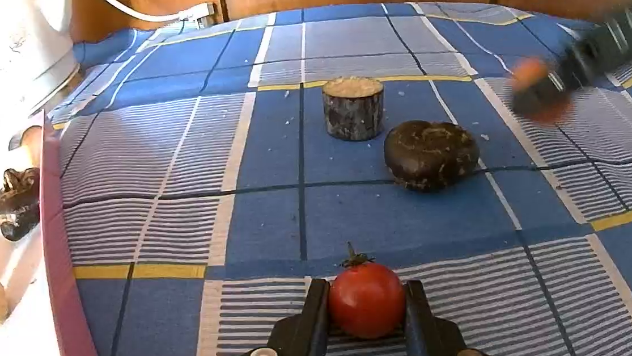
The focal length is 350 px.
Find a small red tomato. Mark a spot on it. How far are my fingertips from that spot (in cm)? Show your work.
Where the fingertips would meet: pixel (363, 290), depth ≈ 13.1 cm
Small red tomato: pixel (368, 292), depth ≈ 10.3 cm
Ahead = object depth − fingertip depth = 10.3 − 13.1 = -2.8 cm
Right of the fingertips ≈ 0.1 cm
Down from the fingertips ≈ -0.7 cm
Total distance = √(ahead² + right² + down²) = √((-2.8)² + 0.1² + (-0.7)²) = 2.9 cm
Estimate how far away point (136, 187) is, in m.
0.16
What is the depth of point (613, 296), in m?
0.12
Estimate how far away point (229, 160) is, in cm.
18.1
